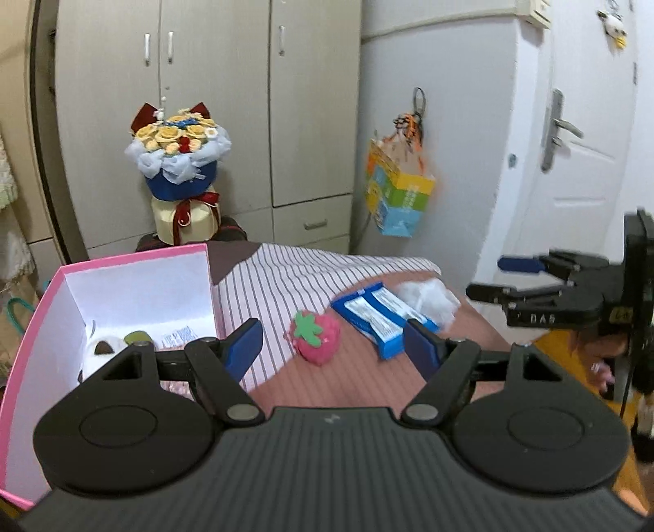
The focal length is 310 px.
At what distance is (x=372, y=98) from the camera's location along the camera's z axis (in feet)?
3.399

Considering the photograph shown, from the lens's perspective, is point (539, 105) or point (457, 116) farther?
point (457, 116)

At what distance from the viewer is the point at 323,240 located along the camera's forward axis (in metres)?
1.305

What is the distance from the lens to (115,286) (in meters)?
0.308

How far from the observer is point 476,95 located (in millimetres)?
609

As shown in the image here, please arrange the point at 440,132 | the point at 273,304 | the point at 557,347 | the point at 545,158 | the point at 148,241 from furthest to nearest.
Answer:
the point at 557,347 > the point at 148,241 > the point at 440,132 > the point at 545,158 > the point at 273,304

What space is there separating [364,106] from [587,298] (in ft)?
3.620

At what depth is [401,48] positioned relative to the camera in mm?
818

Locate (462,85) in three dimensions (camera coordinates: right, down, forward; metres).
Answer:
(0.335, -0.423, 0.638)

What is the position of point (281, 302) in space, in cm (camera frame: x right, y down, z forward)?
(-6.7, 6.9, 41.1)

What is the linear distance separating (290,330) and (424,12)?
918 millimetres

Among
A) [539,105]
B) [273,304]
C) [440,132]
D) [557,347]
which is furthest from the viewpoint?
[557,347]

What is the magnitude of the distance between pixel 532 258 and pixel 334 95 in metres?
0.950

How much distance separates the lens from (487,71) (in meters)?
0.555

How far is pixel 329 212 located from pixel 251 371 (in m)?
0.984

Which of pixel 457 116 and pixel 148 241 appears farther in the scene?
pixel 148 241

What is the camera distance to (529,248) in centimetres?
77.9

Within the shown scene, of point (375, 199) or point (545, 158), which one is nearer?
point (545, 158)

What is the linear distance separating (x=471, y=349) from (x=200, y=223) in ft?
2.619

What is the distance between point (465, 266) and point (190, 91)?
95.1 centimetres

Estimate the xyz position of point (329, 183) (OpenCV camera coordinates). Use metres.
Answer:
(-0.004, -0.270, 1.181)

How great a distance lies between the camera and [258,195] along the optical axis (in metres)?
1.057

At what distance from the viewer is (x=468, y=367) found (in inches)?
3.07
